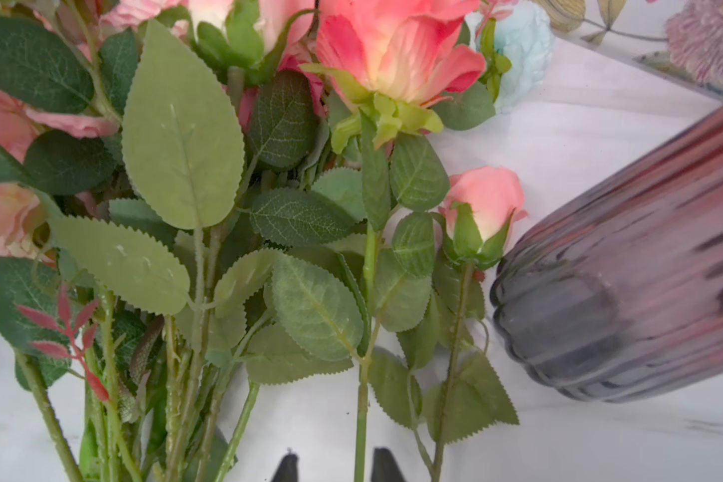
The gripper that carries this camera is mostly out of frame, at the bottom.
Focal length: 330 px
**Question:** From the fingertips, how far forward (along the gripper axis) is the ribbed pink vase in centimeters?
**Answer:** 4.7cm

**Question:** how far to strafe and how far to raise or lower to aim at the stem seen at column 468, row 266
[centimeters]
**Answer:** Right 8.3cm, then up 0.6cm

**Question:** In the wrist camera image, what side-to-side and up-down translation aligns the tool tip with the ribbed pink vase in centimeters?
**Answer:** Right 11.8cm, then up 3.4cm

**Question:** How far does the hand need to go straight ahead to be even with the stem seen at column 468, row 266 in centimeters?
**Answer:** 12.9cm

